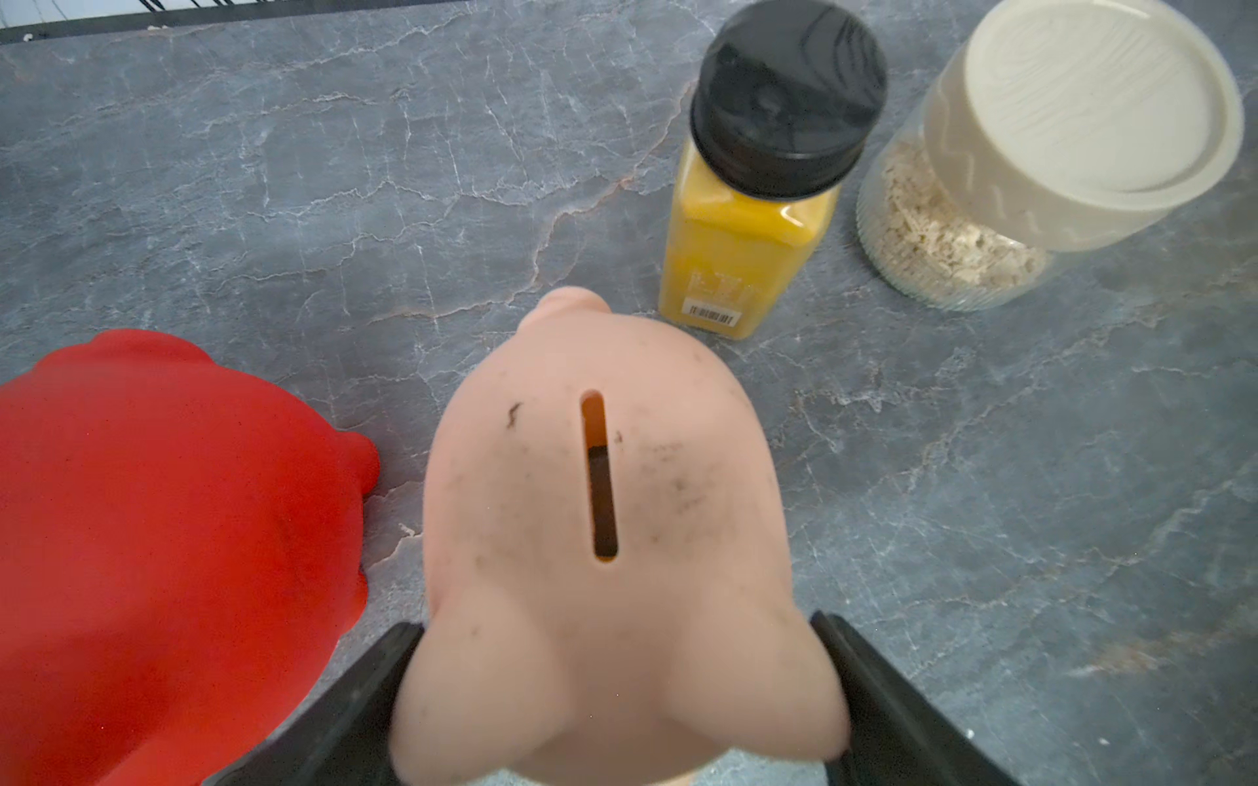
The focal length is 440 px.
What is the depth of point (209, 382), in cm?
12.7
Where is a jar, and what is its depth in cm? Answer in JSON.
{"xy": [793, 74], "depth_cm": 9.9}
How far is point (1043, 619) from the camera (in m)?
0.170
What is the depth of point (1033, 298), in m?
0.197
